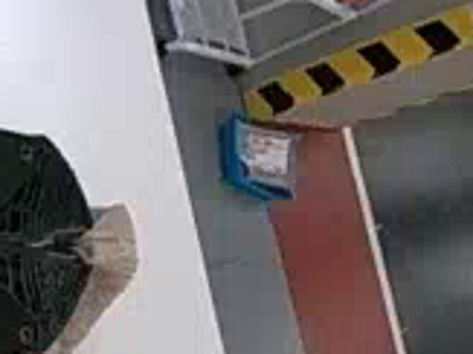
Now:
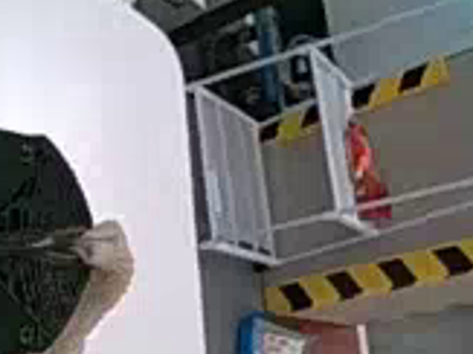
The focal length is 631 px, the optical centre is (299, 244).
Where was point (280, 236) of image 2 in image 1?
[251, 31]
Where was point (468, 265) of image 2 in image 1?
[453, 40]
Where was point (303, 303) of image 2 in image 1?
[284, 104]
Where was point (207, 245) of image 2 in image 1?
[174, 45]
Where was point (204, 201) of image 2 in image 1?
out of view
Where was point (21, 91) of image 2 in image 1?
out of view
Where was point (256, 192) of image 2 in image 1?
out of view
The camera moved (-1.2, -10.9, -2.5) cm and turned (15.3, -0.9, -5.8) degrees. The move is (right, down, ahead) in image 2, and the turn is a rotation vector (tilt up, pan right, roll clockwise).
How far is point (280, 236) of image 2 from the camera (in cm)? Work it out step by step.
Same point in image 1: (251, 31)
Lens distortion: small
With the camera's turn undone = (251, 31) rotated by (-15.3, 0.9, 5.8) degrees = (276, 204)
Disparity in y = 204 - 236 = -32 px
Pixels from centre = 204 - 244 = -40 px
Depth = (focal length * move down - pixels from centre * move ahead) / disparity = (631 * (-10.9) - (-40) * (-2.5)) / (-32) = (-6877.9 - 100) / (-32) = -6977.9 / (-32) = 218.1 cm
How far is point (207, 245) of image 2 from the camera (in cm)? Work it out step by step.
Same point in image 1: (174, 45)
Lens distortion: small
With the camera's turn undone = (174, 45) rotated by (-15.3, 0.9, 5.8) degrees = (201, 209)
Disparity in y = 209 - 245 = -36 px
Pixels from centre = 209 - 244 = -35 px
Depth = (focal length * move down - pixels from centre * move ahead) / disparity = (631 * (-10.9) - (-35) * (-2.5)) / (-36) = (-6877.9 - 87.5) / (-36) = -6965.4 / (-36) = 193.5 cm
